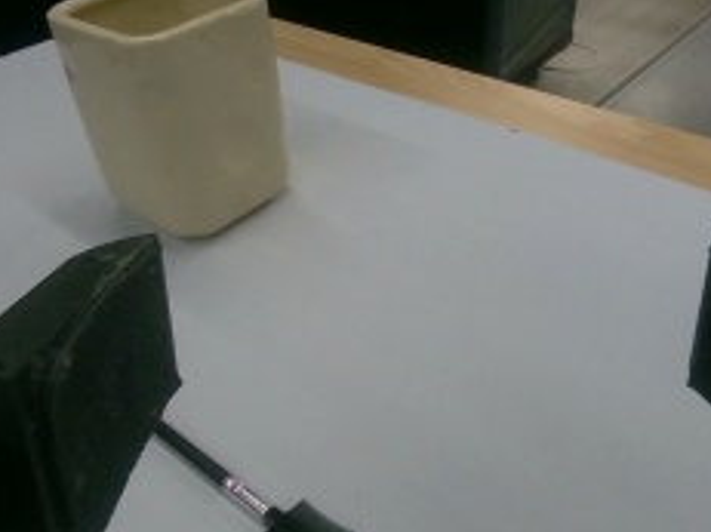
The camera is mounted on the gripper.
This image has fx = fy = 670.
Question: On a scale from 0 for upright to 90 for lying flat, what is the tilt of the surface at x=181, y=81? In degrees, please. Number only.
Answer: 0

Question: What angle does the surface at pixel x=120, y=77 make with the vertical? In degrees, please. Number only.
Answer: 0

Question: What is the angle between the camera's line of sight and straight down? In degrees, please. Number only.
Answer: 51

